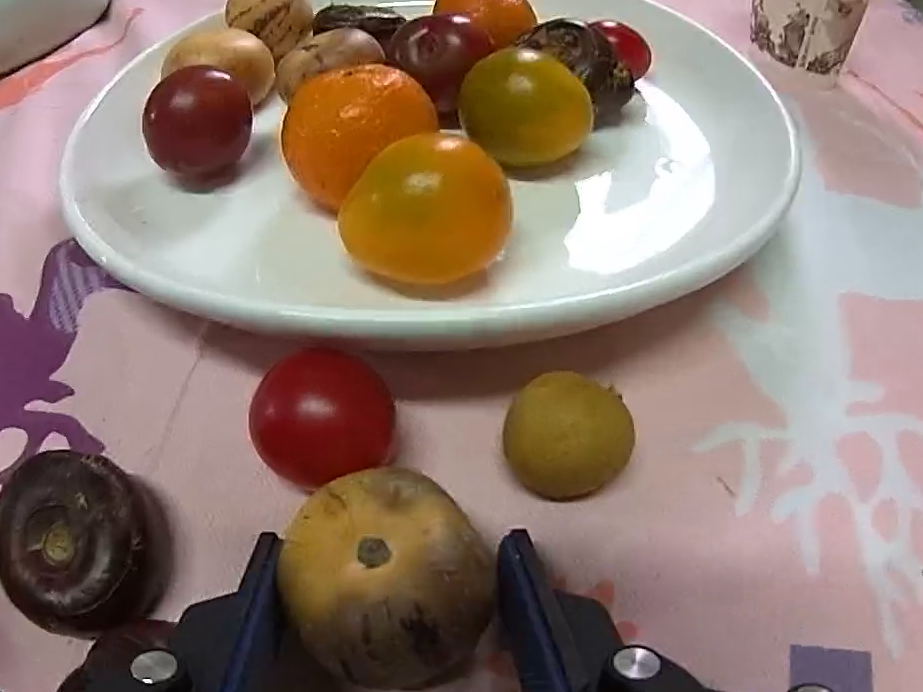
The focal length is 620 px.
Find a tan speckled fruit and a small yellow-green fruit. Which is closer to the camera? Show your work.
Tan speckled fruit: pixel (387, 577), depth ≈ 9.8 cm
Small yellow-green fruit: pixel (569, 434), depth ≈ 11.9 cm
Comparison: 9.8 < 11.9
Closer: tan speckled fruit
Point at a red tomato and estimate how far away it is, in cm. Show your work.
Position in the image: (322, 417)
Endpoints: (250, 436), (389, 390)
Span in the image = √((389 - 250)² + (436 - 390)²) = 146 px
Physical span ≈ 3.0 cm
Depth = focal length × physical span / span in the image = 620 × 3.0 / 146 = 12.7 cm
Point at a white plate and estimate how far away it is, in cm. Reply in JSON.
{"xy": [707, 182], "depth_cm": 17.5}
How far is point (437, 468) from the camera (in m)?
0.14
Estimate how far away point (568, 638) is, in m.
0.08
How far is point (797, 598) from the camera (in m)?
0.11
